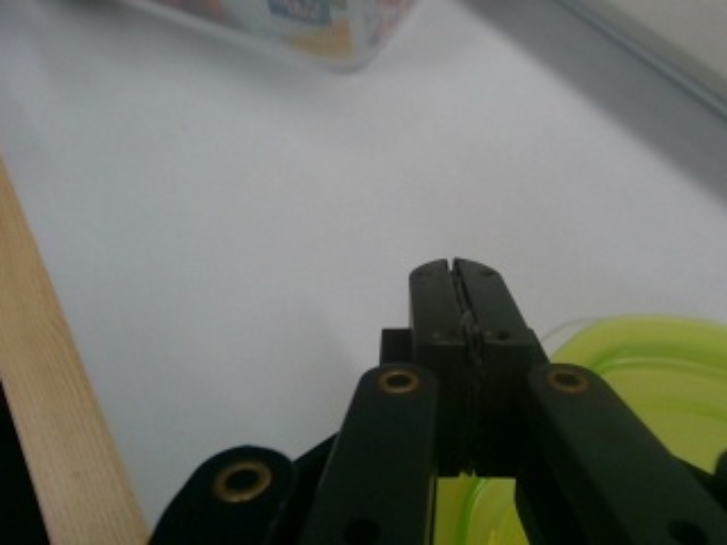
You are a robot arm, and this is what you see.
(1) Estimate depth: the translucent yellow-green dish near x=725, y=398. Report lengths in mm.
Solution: 150 mm
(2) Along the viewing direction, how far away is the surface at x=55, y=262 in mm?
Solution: 197 mm
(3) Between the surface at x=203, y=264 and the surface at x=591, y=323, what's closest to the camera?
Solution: the surface at x=591, y=323
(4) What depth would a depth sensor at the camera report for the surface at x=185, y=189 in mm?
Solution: 209 mm
